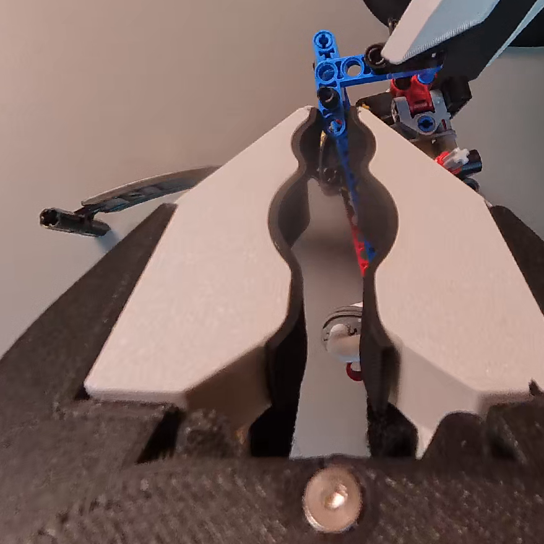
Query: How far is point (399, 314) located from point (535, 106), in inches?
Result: About 10.9in.
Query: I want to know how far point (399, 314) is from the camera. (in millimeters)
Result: I'd say 76mm.
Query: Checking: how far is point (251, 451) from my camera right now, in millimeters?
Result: The depth is 230mm.
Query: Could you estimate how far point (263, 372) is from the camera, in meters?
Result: Somewhere near 0.074m.
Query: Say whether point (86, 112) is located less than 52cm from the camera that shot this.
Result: yes
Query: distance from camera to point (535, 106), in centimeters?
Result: Roughly 28.3cm from the viewpoint.
